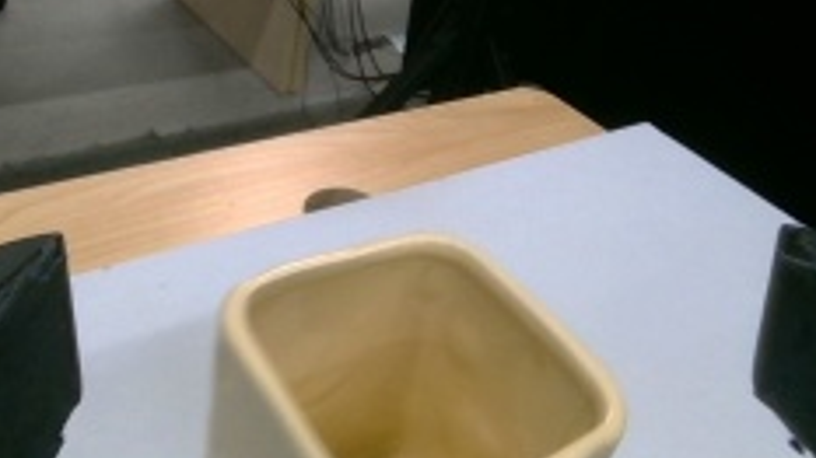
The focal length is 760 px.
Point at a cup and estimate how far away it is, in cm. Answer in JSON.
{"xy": [415, 431], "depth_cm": 26.7}
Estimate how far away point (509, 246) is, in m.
0.410
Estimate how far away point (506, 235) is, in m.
0.418
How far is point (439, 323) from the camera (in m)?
0.236
